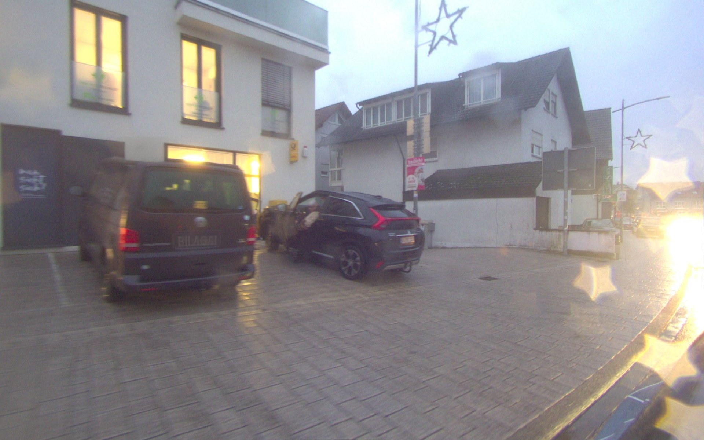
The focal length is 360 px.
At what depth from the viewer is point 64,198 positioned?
28.6 ft

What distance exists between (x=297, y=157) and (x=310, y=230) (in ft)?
16.2

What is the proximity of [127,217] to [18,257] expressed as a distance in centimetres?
588

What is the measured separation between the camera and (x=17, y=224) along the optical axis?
8.16 metres

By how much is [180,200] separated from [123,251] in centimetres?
87

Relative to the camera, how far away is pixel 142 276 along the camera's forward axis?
446cm

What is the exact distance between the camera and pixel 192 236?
4786mm

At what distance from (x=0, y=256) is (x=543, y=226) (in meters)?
18.2

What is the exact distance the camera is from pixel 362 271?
23.1ft

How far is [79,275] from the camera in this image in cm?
594

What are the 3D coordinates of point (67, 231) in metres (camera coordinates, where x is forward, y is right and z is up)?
(8.74, -6.71, -0.35)

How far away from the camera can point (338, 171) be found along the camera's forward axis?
2812 cm

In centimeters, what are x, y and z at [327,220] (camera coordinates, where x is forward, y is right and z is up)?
(774, -43, -10)

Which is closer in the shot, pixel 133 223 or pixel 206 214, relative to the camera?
pixel 133 223

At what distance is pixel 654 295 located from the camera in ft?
23.7

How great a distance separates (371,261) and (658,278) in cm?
770

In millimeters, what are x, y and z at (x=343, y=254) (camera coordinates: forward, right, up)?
(7390, -75, -748)

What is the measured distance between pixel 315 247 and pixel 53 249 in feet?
20.2

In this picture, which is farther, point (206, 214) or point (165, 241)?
point (206, 214)

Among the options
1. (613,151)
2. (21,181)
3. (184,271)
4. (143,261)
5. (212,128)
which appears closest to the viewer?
(143,261)

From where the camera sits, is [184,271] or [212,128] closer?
[184,271]

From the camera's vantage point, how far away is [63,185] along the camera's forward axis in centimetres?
870

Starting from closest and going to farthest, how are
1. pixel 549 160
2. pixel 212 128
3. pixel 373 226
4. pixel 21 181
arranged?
pixel 373 226 → pixel 21 181 → pixel 212 128 → pixel 549 160
